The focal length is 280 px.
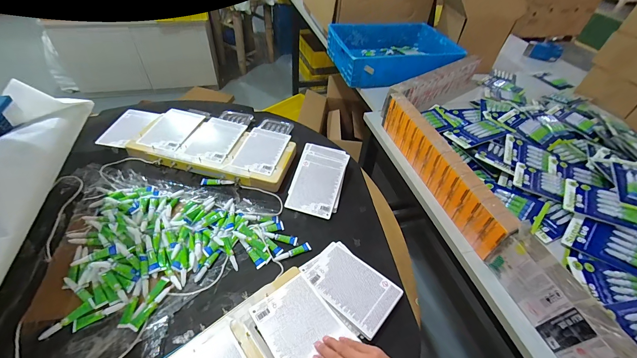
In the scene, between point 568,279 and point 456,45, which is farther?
point 456,45

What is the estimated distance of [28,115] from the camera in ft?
1.886

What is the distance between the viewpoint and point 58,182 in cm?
67.7

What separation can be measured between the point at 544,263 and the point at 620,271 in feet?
0.692

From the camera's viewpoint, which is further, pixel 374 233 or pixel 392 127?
pixel 392 127

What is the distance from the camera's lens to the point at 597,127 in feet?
3.016

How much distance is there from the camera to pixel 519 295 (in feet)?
1.817

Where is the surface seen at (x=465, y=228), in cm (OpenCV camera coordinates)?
(34.4, 11.5, 66.3)

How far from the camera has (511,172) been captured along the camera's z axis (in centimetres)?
76.9

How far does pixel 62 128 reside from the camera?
23.80 inches

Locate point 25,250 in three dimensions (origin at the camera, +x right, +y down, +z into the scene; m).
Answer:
(-0.588, 0.144, 0.571)

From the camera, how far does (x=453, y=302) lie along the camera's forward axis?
1.337 m

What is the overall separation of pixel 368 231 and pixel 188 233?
0.402 metres

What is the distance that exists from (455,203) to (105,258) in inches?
29.69

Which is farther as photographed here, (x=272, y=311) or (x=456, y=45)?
(x=456, y=45)

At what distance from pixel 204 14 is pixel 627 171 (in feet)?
7.742

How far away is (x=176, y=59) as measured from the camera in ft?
7.385

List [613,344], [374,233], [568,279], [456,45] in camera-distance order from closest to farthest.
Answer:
[613,344] → [568,279] → [374,233] → [456,45]

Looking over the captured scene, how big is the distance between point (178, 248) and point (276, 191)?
0.837ft

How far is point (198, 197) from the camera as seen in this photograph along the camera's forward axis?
0.694m

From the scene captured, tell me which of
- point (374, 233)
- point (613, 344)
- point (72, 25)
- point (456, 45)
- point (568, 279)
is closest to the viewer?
point (613, 344)

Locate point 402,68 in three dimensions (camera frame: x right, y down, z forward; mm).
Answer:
(337, -445, 1144)

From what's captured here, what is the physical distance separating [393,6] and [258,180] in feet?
3.506
